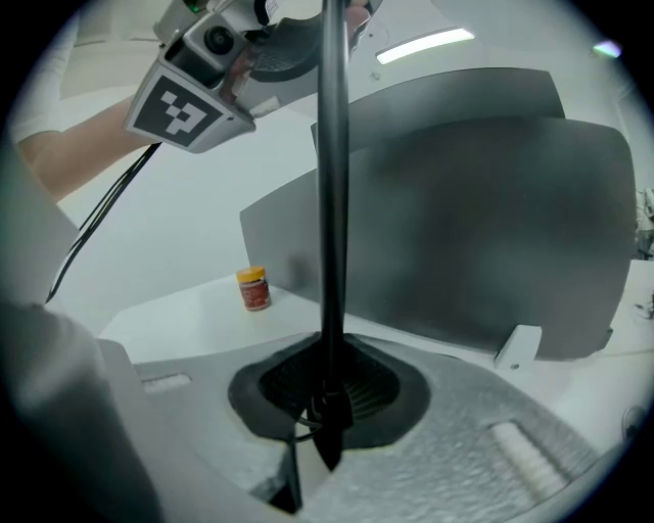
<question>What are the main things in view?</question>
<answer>Lidded jar, white table, grey panels, black pole, person's arm, device with a black-and-white marker, ceiling light</answer>
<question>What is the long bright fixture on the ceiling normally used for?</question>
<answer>It is normally used to light up the room.</answer>
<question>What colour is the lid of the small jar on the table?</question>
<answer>The jar's lid is yellow-orange.</answer>
<question>depth from camera for the surface at (393, 241)
I need it in metres. Reply in plain English.</question>
<answer>Seen from the camera, the surface at (393, 241) lies at a depth of 0.175 m.</answer>
